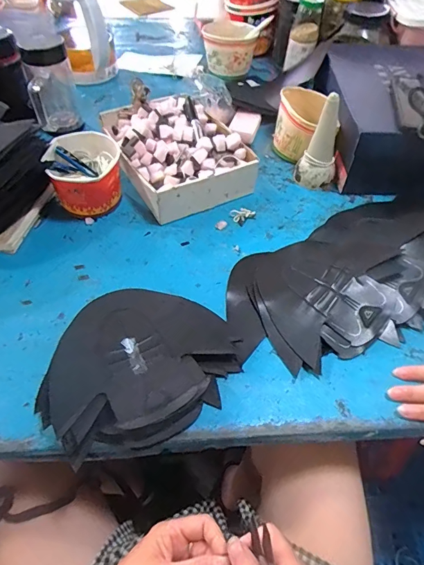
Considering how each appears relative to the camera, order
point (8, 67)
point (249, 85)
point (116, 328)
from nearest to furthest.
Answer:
point (116, 328), point (8, 67), point (249, 85)

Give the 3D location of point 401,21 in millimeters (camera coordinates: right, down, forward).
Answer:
(377, -521, 793)

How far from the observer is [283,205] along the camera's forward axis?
661 millimetres

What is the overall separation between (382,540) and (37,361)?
0.689 m

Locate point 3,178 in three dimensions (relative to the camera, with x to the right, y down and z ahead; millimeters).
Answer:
(-276, -138, 527)

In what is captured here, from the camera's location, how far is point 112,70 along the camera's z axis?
93.1 centimetres

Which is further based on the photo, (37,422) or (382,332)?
(382,332)

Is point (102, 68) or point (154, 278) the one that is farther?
point (102, 68)

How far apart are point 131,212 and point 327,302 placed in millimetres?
336

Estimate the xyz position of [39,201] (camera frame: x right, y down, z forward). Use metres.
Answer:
(-0.265, -0.124, 0.612)

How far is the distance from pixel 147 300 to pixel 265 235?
0.223m

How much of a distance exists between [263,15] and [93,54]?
1.381ft

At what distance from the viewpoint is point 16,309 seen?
0.509 metres

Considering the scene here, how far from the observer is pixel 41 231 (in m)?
0.604

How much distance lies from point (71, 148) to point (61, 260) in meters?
0.191

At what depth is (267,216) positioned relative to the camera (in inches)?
25.22

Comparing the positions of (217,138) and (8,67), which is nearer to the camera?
(217,138)

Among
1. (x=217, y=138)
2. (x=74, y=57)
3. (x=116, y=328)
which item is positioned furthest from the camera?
(x=74, y=57)

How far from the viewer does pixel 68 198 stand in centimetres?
58.2

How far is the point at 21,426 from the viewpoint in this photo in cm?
42.0

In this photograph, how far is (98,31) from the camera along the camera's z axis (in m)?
0.822

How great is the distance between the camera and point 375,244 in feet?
1.773

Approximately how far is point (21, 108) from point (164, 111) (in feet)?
0.775
